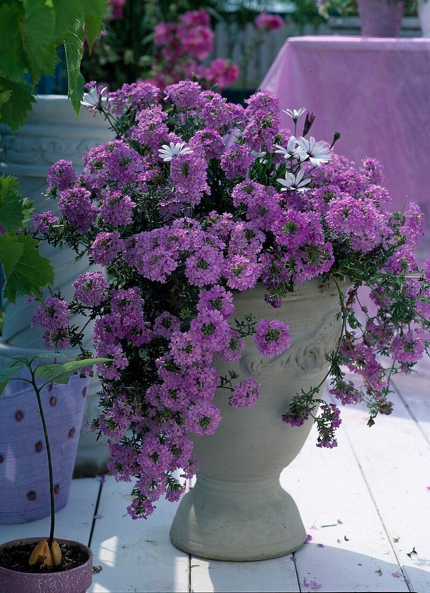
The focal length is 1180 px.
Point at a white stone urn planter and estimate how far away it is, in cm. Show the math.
Position in the image: (260, 438)
Edges: (219, 558), (314, 278)
Apparent span = sqrt((314 - 219)^2 + (558 - 278)^2) = 296 px
True span: about 42.0 cm
Distance from the camera = focal length * true span / apparent span = 1180 * 42.0 / 296 = 167.4 cm
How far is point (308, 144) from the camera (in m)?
1.558
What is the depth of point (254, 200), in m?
1.522
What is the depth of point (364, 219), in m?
1.518
